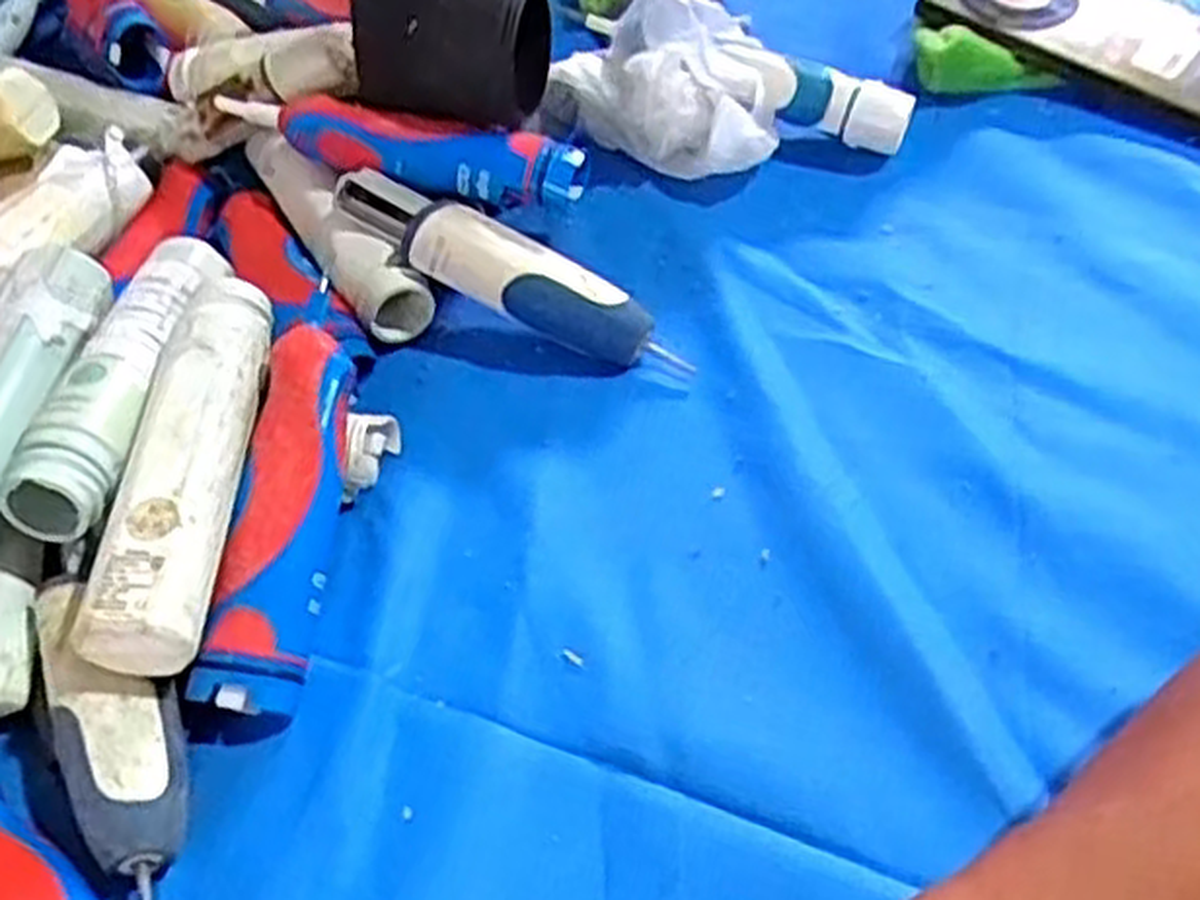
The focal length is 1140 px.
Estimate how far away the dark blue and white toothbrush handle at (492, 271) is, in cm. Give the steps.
Endpoints: (335, 187), (692, 369)
Physical span ≈ 15.5 cm
Span in pixels = √((692 - 335)² + (369 - 187)²) = 401 px
Depth = focal length · physical span / span in pixels = 1140 · 15.5 / 401 = 44.1 cm
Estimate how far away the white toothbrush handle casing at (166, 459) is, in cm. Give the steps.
Endpoints: (244, 279), (122, 675)
Physical span ≈ 13.6 cm
Span in pixels = √((244 - 122)² + (675 - 279)²) = 414 px
Depth = focal length · physical span / span in pixels = 1140 · 13.6 / 414 = 37.4 cm
